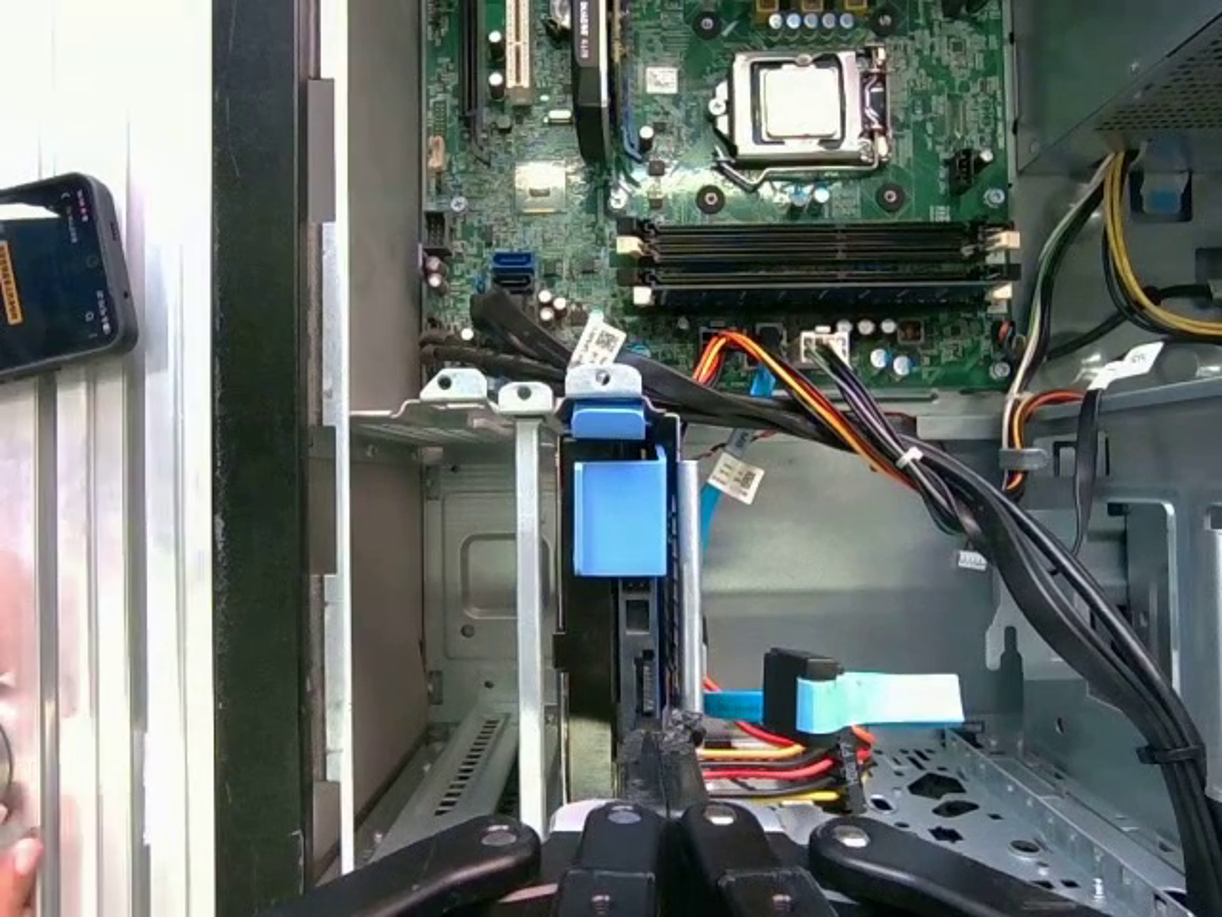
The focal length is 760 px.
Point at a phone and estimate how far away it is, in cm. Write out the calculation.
Pixel: (60, 268)
Opposite edges: (37, 182), (71, 361)
Size in pixels = sqrt((71 - 37)^2 + (361 - 182)^2) = 182 px
Actual size ≈ 7.9 cm
Distance = focal length * actual size / size in pixels = 760 * 7.9 / 182 = 33.0 cm
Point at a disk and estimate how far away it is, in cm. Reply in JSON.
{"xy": [621, 572], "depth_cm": 17.2}
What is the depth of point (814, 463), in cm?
33.0
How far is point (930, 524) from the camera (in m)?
0.329
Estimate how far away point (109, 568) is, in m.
0.332
